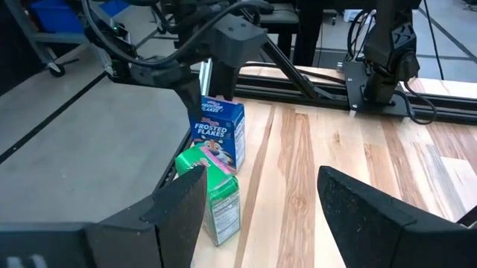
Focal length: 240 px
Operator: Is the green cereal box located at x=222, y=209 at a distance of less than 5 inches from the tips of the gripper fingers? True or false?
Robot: false
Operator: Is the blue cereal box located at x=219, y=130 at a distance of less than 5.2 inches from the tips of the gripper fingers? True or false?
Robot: false
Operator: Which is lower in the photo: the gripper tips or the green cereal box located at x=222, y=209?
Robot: the green cereal box located at x=222, y=209
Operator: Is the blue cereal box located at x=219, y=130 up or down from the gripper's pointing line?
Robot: down
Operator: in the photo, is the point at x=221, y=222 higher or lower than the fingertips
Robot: lower
